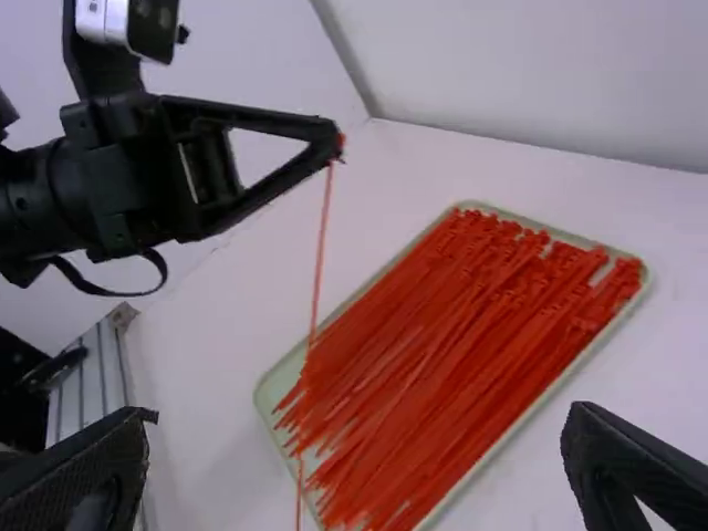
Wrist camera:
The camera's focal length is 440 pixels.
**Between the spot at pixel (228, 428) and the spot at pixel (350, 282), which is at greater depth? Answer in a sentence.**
Between the spot at pixel (228, 428) and the spot at pixel (350, 282), the more distant from the lens is the spot at pixel (350, 282).

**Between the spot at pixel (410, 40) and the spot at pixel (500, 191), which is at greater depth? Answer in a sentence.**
Between the spot at pixel (410, 40) and the spot at pixel (500, 191), the more distant from the lens is the spot at pixel (410, 40).

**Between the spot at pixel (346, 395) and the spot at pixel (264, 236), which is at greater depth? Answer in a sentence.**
Between the spot at pixel (346, 395) and the spot at pixel (264, 236), the more distant from the lens is the spot at pixel (264, 236).

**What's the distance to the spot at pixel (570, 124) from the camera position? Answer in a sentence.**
The range from the camera to the spot at pixel (570, 124) is 55.8 centimeters.

